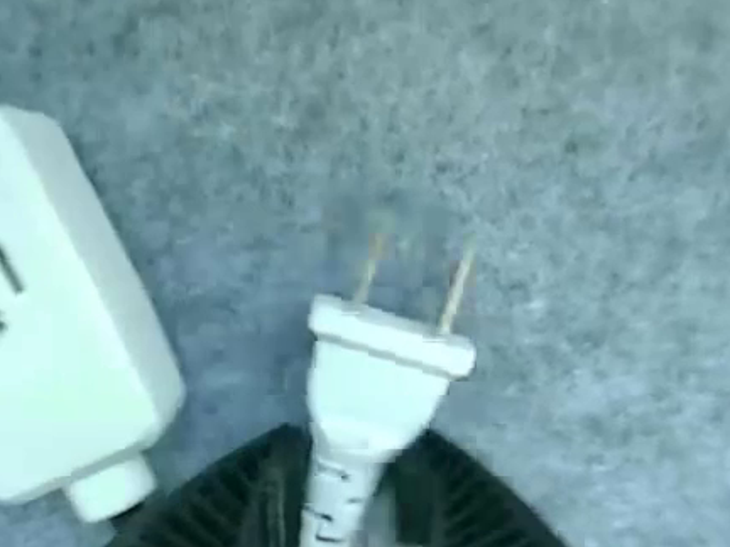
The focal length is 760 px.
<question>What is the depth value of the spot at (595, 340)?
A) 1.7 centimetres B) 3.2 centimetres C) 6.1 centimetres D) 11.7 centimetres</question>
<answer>D</answer>
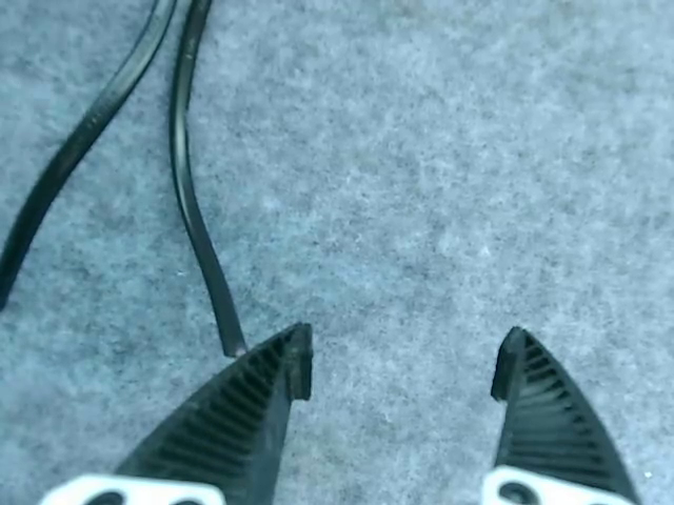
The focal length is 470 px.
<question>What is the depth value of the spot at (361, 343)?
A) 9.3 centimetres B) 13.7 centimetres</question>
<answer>B</answer>
